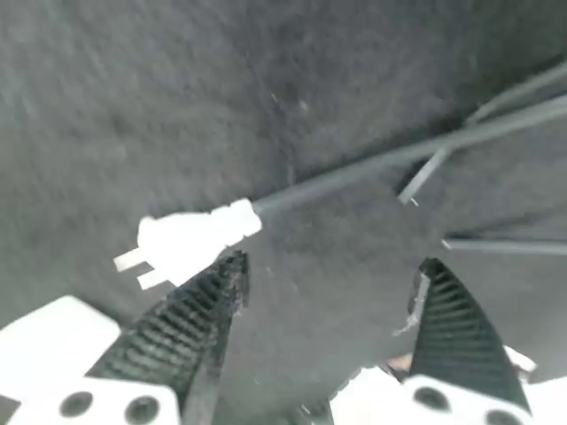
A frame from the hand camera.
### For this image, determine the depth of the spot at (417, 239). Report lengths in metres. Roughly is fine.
0.16 metres.

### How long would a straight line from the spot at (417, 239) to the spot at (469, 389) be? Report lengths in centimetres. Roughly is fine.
9 centimetres.

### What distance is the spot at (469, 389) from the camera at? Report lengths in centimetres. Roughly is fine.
8 centimetres.

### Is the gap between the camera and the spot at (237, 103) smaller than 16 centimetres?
Yes.

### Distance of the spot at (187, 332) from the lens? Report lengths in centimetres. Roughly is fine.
9 centimetres.

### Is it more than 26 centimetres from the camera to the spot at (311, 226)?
No.

